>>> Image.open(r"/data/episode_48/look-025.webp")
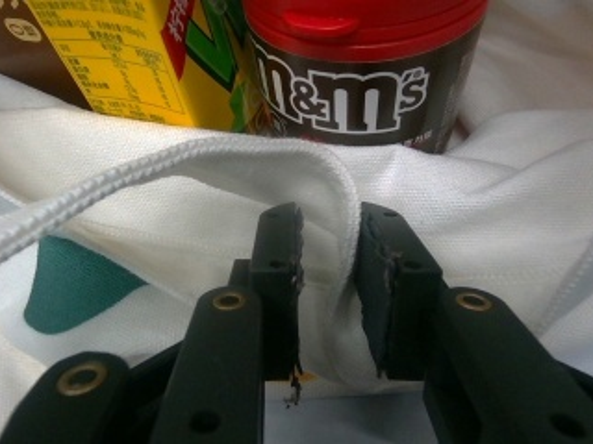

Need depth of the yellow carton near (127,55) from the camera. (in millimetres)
roughly 105 mm

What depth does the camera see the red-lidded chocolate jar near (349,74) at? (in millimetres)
roughly 97 mm

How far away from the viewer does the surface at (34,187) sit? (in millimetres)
roughly 117 mm

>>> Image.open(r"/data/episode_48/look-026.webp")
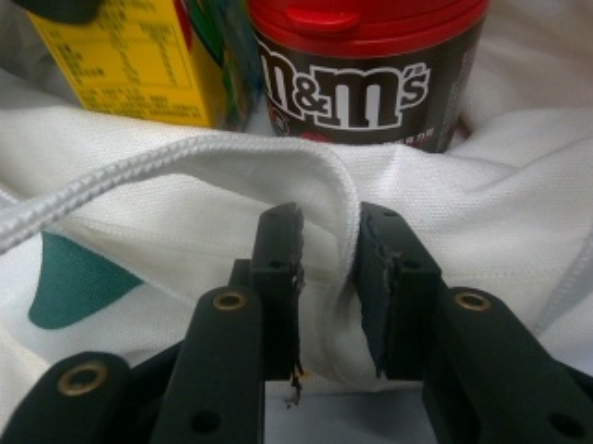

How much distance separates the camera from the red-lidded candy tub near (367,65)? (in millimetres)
roughly 95 mm

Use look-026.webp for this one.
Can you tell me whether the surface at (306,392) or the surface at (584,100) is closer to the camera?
the surface at (306,392)

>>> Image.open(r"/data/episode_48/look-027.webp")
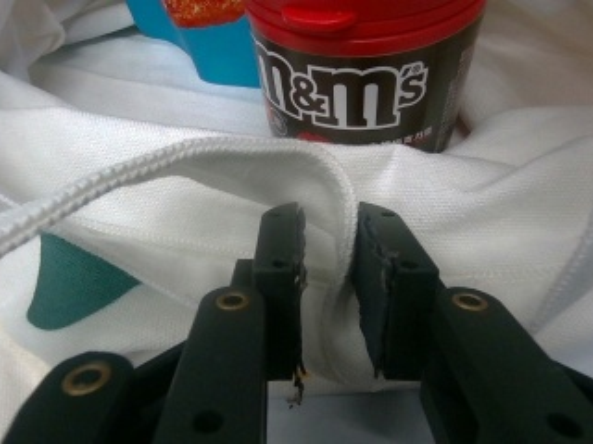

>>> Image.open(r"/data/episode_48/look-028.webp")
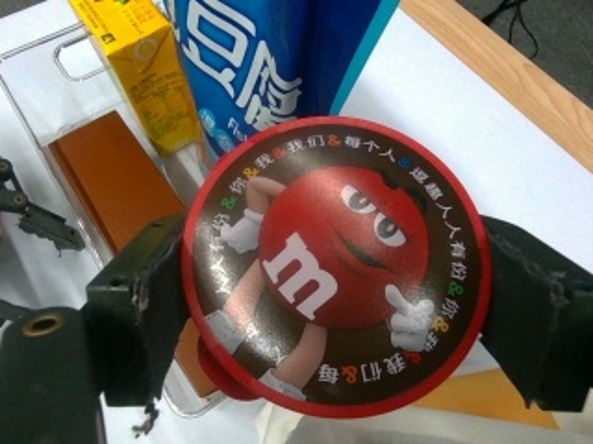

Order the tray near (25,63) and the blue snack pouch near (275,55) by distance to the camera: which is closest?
the blue snack pouch

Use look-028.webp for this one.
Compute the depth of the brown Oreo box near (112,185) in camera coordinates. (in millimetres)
roughly 238 mm

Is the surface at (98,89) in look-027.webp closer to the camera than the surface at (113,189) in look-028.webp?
yes

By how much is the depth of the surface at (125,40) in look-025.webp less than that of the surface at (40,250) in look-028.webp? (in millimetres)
182 mm

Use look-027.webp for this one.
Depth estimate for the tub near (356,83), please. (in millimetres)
roughly 99 mm

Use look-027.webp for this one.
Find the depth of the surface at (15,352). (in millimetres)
roughly 118 mm

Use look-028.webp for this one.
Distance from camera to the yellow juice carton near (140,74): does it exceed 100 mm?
yes

